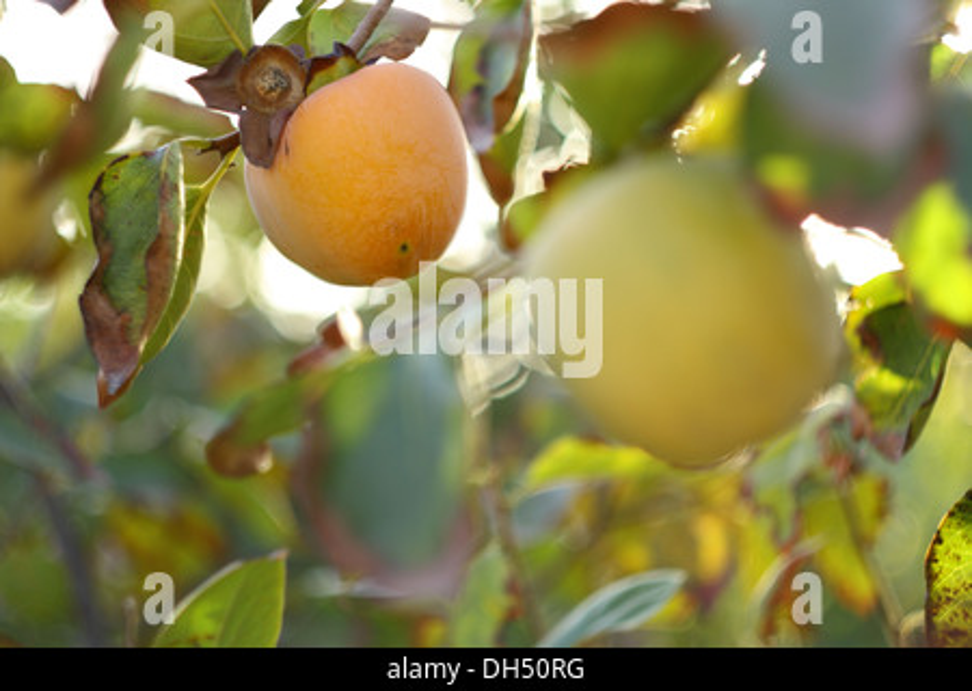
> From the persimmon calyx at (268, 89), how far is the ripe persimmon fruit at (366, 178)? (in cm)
3.9 centimeters
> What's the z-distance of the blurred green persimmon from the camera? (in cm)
46.3 centimeters
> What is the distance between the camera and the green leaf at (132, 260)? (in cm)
49.0 centimeters
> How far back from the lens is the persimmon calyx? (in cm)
51.3 centimeters
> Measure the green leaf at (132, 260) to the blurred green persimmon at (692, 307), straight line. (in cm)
15.4 centimeters
